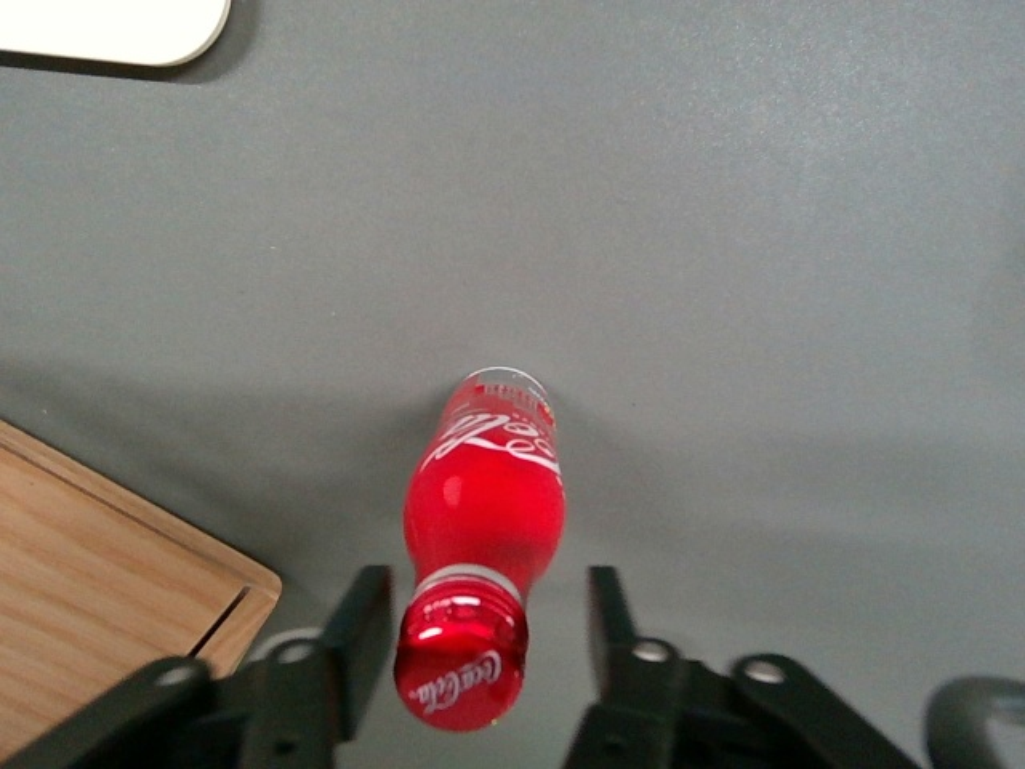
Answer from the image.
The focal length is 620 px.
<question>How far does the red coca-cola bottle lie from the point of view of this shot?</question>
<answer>16.7 centimetres</answer>
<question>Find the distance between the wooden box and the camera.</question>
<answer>24.8 centimetres</answer>
